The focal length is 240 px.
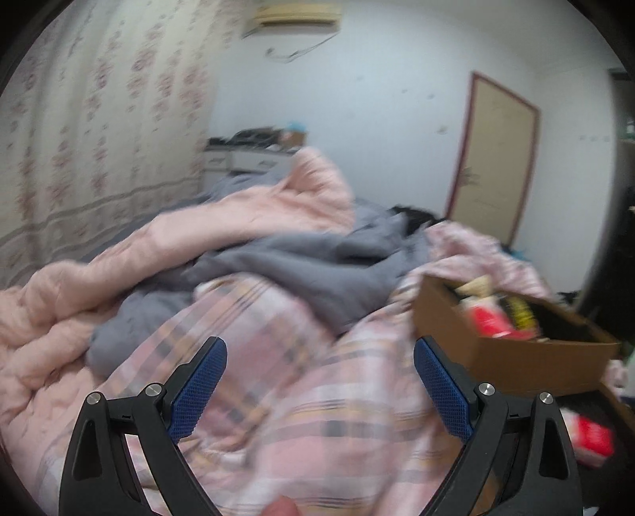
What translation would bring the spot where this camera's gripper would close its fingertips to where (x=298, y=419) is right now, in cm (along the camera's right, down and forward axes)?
(-1.6, 8.0, 2.9)

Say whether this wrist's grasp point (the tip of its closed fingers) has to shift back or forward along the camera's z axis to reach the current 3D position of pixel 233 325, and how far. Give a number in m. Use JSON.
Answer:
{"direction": "forward", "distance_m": 0.079}

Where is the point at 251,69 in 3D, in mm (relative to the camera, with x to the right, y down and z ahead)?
(-623, -1831, 1629)

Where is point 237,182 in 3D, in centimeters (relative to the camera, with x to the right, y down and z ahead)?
(-34.9, -36.7, 96.0)

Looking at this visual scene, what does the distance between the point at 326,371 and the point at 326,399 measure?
38 millimetres

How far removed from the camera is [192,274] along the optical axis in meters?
0.271

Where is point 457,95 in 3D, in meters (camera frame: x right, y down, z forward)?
(1.247, -1.563, 1.537)

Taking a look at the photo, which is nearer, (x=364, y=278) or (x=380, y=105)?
(x=364, y=278)

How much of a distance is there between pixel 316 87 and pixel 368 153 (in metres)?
0.755

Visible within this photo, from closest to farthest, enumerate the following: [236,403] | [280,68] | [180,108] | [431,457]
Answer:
[431,457] < [236,403] < [180,108] < [280,68]

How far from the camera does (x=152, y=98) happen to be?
34.49 inches

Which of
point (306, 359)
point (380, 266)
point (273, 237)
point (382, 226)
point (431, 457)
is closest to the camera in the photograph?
point (431, 457)

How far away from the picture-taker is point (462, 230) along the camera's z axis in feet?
1.998

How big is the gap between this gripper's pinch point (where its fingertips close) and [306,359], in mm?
142

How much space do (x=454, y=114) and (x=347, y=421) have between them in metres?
2.410

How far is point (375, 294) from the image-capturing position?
1.089 ft

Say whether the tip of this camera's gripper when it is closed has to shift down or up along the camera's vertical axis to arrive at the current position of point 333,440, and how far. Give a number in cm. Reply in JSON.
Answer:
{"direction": "down", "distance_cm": 8.8}

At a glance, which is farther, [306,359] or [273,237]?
[273,237]

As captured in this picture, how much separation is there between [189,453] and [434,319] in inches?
12.17

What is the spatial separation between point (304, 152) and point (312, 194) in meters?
0.141

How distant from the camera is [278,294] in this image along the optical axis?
0.261 meters

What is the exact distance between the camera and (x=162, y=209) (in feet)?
4.121

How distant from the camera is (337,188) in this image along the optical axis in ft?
1.600

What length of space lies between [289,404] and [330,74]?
90.46 inches

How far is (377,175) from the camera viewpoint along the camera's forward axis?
1.964m

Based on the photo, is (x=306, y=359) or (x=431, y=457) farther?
(x=306, y=359)

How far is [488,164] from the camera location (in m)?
1.744
